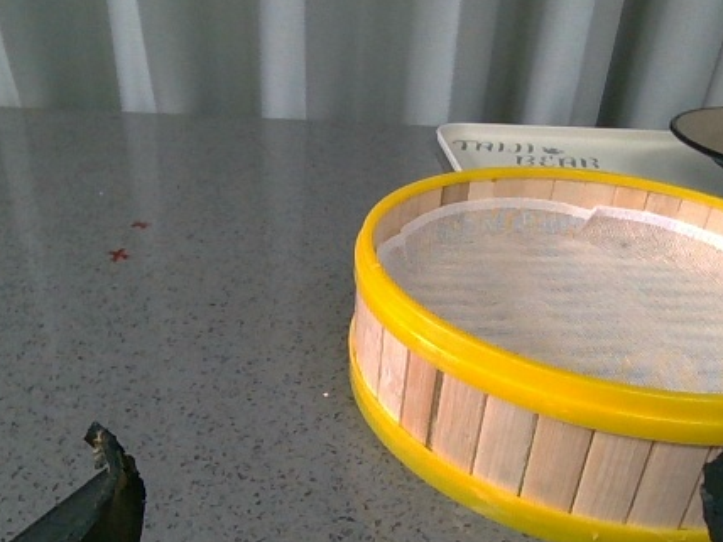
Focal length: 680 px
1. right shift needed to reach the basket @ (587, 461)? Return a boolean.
true
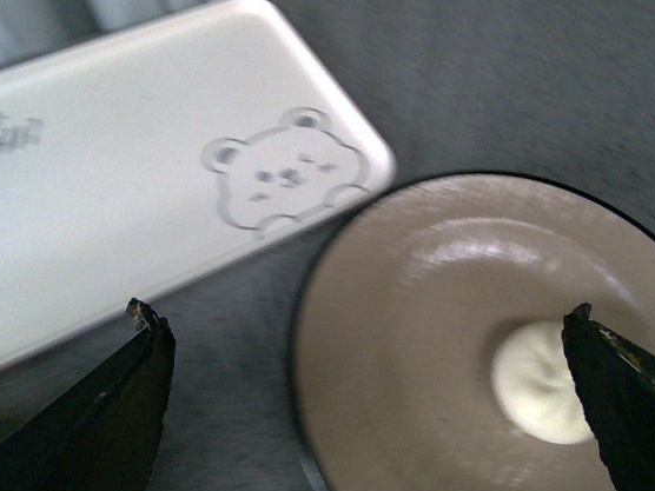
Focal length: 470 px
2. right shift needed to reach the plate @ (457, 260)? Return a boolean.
true
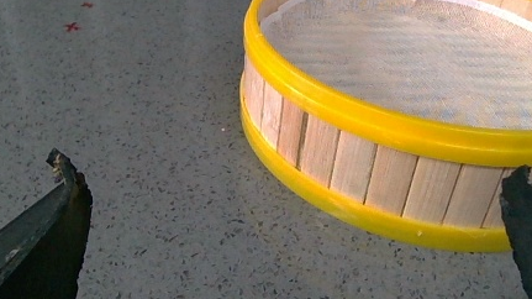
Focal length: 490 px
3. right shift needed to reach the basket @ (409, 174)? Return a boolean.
true
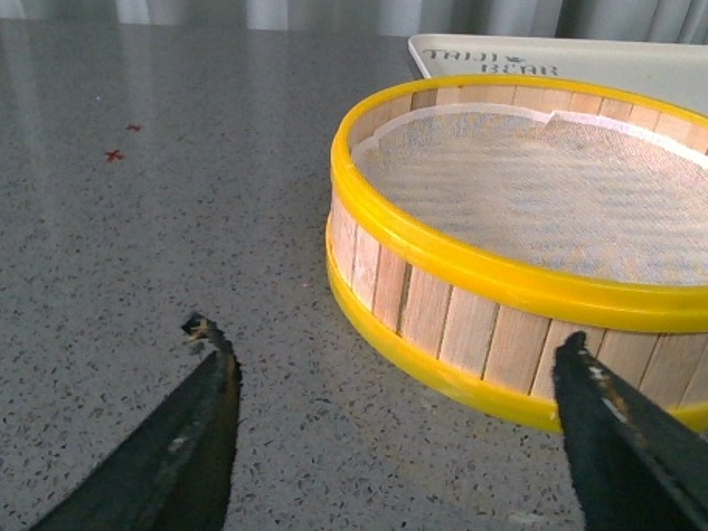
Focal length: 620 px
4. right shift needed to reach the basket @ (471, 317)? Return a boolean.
true
